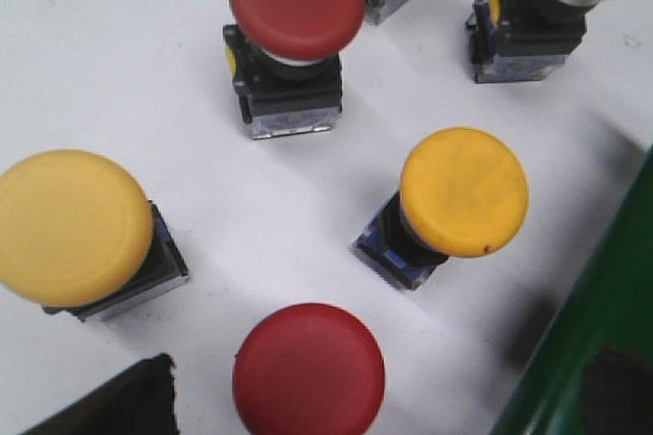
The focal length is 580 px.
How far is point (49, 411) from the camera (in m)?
0.200
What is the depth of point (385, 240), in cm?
20.3
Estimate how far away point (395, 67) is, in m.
0.249
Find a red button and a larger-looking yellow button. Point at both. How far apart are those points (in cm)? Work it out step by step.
Red button: pixel (309, 379), depth ~ 14.7 cm
Larger-looking yellow button: pixel (75, 225), depth ~ 14.1 cm
Offset in the image plane ~ 6.7 cm
Depth offset = 14.7 - 14.1 = 0.6 cm
Total distance = sqrt(offset in the image plane**2 + depth offset**2) = sqrt(6.7**2 + 0.6**2) = 6.7 cm
